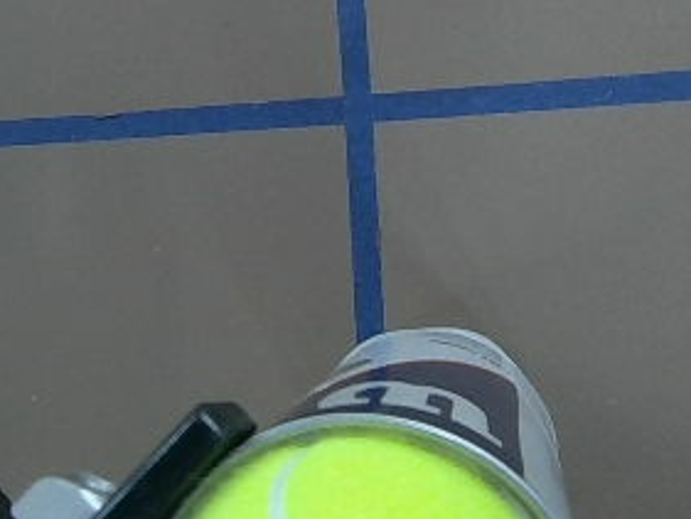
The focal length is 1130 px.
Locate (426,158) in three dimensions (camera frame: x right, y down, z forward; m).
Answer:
(0.028, -0.035, 0.399)

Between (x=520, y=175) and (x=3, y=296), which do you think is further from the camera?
(x=3, y=296)

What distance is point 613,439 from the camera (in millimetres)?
394

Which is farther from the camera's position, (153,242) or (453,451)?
(153,242)

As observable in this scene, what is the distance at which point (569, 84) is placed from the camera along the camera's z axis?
39.1 centimetres

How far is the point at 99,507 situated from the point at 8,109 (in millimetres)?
278

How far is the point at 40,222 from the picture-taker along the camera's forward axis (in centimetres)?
42.0

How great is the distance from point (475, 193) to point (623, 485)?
10.7 cm

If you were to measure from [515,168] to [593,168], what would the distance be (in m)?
0.026

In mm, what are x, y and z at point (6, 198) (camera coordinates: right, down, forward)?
(-129, -23, 422)

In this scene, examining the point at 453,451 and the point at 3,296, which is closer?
the point at 453,451

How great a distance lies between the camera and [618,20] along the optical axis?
0.388m

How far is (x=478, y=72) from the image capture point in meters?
0.395

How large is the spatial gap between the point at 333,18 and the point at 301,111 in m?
0.035

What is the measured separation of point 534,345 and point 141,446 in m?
0.145

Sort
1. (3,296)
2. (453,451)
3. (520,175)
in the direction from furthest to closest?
(3,296)
(520,175)
(453,451)

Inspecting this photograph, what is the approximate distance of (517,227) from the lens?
396 mm

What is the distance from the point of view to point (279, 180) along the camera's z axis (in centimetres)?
40.7

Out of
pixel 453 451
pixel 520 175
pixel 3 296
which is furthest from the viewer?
pixel 3 296

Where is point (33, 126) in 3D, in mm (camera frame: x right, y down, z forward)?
(-118, -50, 419)

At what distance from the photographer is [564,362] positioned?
39.5 centimetres

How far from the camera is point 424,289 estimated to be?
15.78 inches
